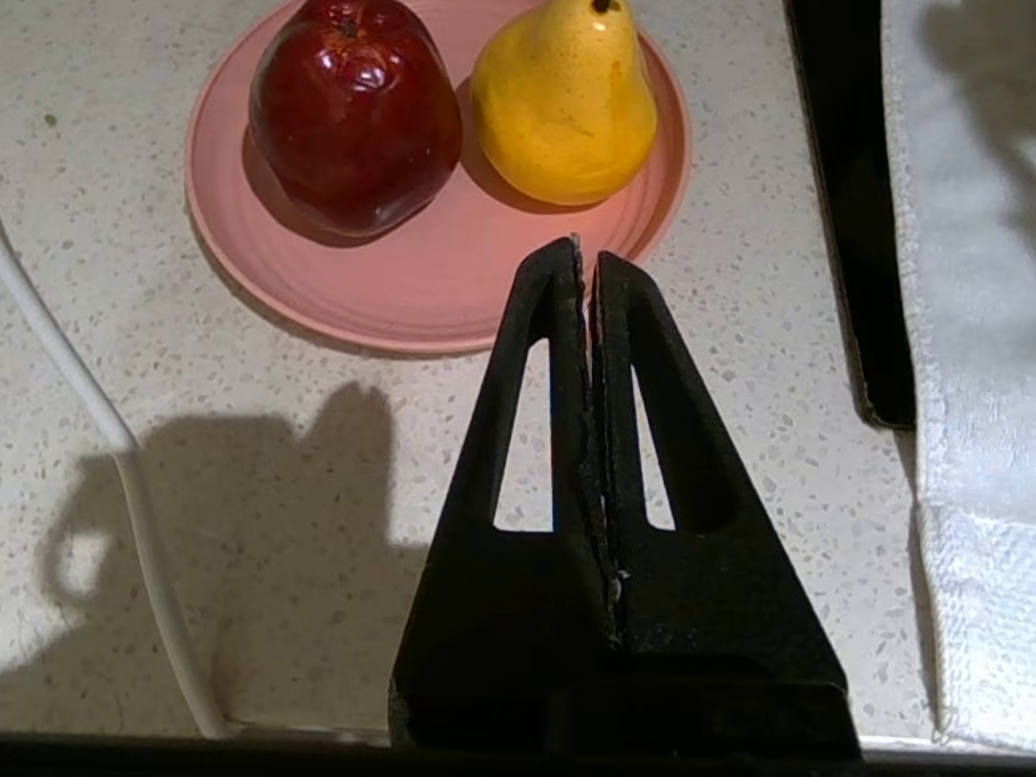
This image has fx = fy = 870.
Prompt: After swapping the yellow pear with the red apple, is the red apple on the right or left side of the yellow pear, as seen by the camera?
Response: right

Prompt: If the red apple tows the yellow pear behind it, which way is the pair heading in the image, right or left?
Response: left

